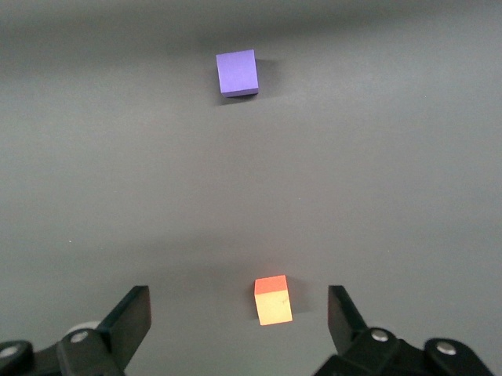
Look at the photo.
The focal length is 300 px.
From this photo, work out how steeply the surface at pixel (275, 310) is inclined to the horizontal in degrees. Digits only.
1
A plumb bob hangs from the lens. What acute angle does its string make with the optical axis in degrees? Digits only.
10
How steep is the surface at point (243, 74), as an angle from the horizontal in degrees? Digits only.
1
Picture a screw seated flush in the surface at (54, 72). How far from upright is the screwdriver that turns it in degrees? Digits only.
0
